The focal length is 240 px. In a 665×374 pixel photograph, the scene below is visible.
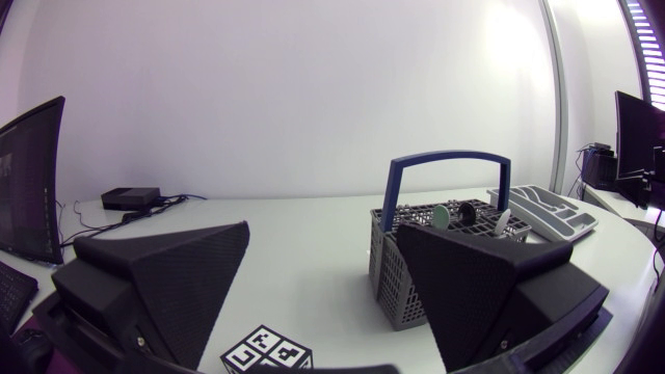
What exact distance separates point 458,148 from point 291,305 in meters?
0.844

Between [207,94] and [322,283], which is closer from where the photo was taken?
[322,283]

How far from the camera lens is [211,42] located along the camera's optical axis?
0.675 m

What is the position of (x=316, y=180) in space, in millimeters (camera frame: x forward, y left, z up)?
(804, 22, -37)

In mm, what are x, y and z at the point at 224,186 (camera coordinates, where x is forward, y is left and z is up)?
(779, 345, -60)

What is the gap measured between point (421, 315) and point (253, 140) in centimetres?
69.1

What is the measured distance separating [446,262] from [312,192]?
2.465 ft

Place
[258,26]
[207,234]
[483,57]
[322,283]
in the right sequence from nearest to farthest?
[207,234] → [322,283] → [258,26] → [483,57]

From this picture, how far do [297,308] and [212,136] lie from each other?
0.645 metres

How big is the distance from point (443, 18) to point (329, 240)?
930mm

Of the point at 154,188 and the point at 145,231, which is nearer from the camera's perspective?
the point at 145,231

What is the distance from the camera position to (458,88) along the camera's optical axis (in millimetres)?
785

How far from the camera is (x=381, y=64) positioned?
0.745 m

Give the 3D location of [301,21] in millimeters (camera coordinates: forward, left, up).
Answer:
(690, 72, 507)

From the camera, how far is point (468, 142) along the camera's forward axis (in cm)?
83.2

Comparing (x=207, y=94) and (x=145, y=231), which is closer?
(x=145, y=231)

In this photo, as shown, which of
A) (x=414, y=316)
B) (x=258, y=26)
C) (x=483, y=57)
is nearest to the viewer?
(x=414, y=316)

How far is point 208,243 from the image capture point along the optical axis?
0.228ft

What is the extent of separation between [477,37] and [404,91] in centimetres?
48.6

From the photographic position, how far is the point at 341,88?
75.2 centimetres

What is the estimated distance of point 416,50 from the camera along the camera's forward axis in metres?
0.742

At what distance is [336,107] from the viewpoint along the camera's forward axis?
762 millimetres

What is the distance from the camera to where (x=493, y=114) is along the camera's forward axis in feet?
2.690
